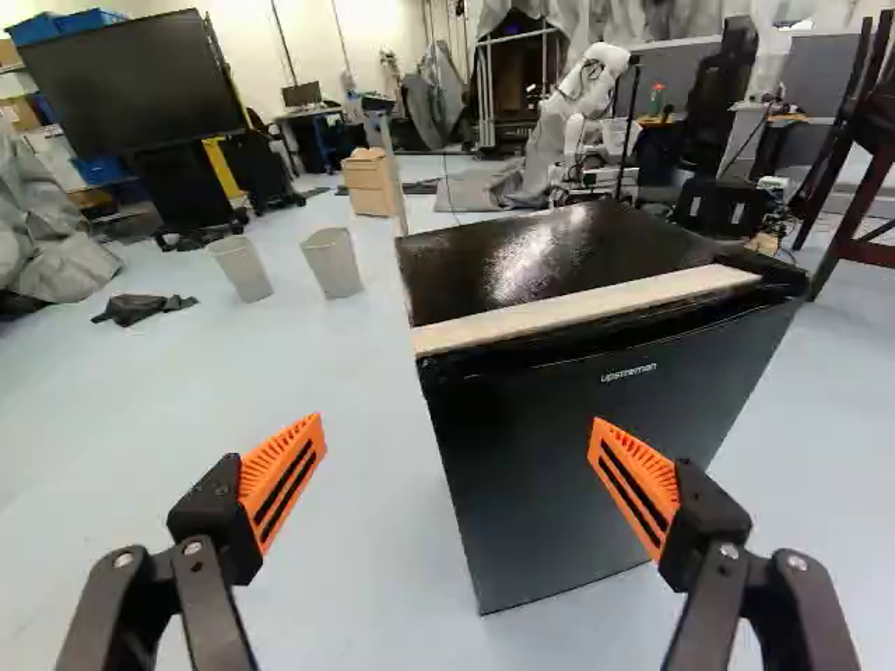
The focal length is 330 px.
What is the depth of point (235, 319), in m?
2.126
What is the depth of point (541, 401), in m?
0.389
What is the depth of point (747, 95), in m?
1.445
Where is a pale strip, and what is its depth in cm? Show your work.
Position in the image: (588, 312)
Edges: (413, 343), (748, 272)
Apparent span = √((748 − 413)² + (343 − 272)²) = 342 px
True span ≈ 42.4 cm
Distance from the camera = focal length × true span ÷ apparent span = 330 × 42.4 ÷ 342 = 40.9 cm
